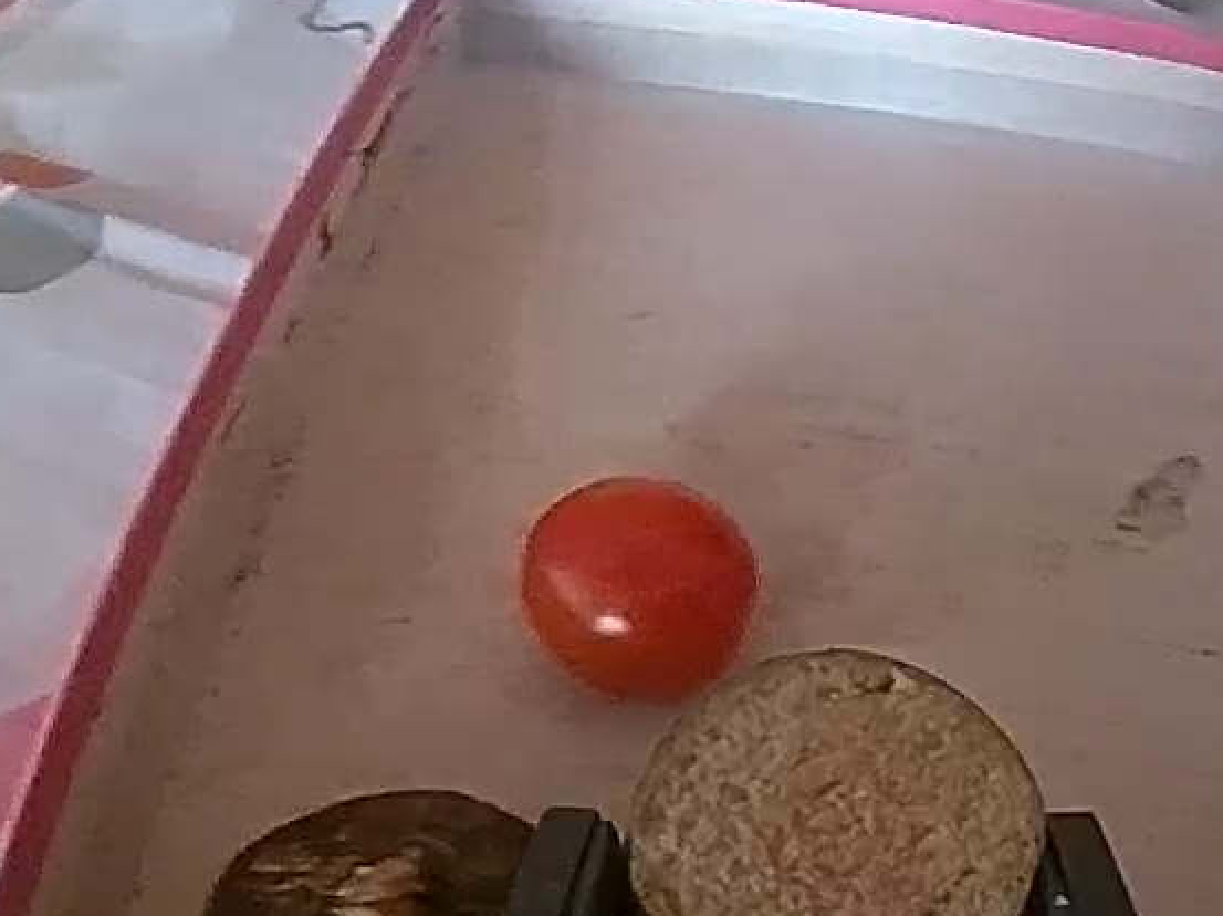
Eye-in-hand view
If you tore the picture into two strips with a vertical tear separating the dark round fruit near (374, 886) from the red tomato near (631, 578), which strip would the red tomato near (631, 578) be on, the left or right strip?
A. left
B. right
B
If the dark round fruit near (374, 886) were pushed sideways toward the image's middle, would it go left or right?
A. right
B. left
A
